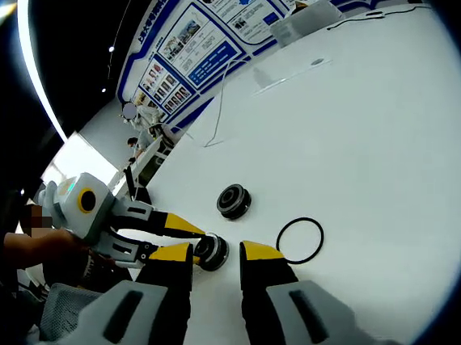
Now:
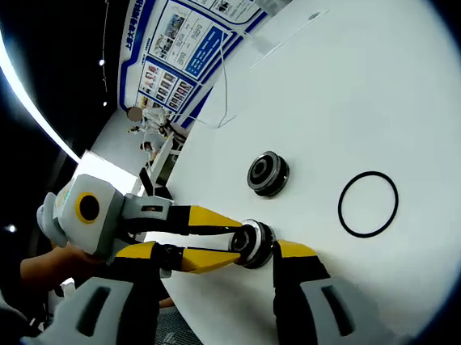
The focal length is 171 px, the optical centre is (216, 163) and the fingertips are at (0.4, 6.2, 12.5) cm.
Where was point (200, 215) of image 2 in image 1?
[174, 221]
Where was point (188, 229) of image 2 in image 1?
[163, 231]
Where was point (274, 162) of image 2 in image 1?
[239, 194]
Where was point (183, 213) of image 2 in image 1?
[161, 218]
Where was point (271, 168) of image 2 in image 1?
[236, 198]
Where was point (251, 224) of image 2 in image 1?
[212, 236]
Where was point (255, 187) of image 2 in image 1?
[222, 210]
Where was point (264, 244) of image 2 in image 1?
[219, 253]
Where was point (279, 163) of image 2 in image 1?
[243, 195]
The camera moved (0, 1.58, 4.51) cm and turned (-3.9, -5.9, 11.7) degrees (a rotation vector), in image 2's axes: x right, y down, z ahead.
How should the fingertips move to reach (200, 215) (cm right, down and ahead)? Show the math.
In image 1: (174, 221)
Lens distortion: small
Corrected for the turn = (174, 221) rotated by (3.9, 5.9, -11.7) degrees = (204, 213)
Parallax in x = 204 − 200 = 4 px, too small to triangulate
Depth by eye ≈ 14.5 cm
Right of the camera ≈ -1.5 cm
Down from the camera ≈ 4.6 cm
Offset = (right, down, depth) − fingertips = (-1.5, 4.6, 14.5) − (0.4, 6.2, 12.5) = (-1.9, -1.6, 2.0) cm
Between the fingers? no
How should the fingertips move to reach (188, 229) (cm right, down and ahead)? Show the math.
In image 1: (163, 231)
Lens distortion: small
Corrected for the turn = (163, 231) rotated by (3.9, 5.9, -11.7) degrees = (196, 224)
Parallax in x = 196 − 188 = 8 px, too small to triangulate
Depth by eye ≈ 14.2 cm
Right of the camera ≈ -2.5 cm
Down from the camera ≈ 5.9 cm
Offset = (right, down, depth) − fingertips = (-2.5, 5.9, 14.2) − (0.4, 6.2, 12.5) = (-2.9, -0.3, 1.7) cm
Between the fingers? no
